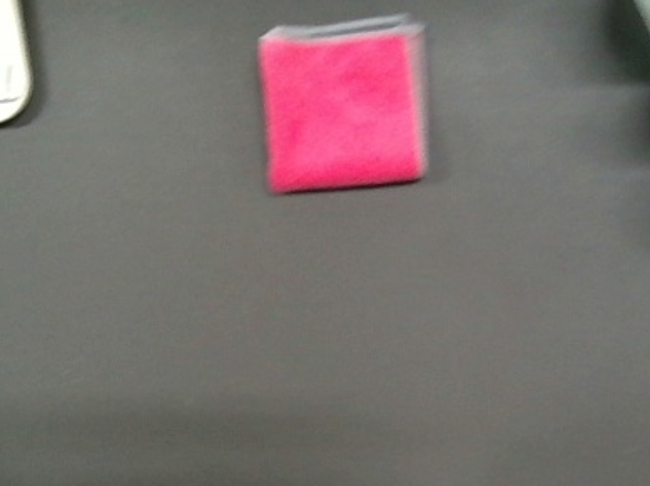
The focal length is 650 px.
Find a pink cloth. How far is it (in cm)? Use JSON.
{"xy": [341, 86], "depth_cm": 48.9}
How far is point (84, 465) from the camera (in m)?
0.58
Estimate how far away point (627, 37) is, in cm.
48.8
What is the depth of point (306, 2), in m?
0.50
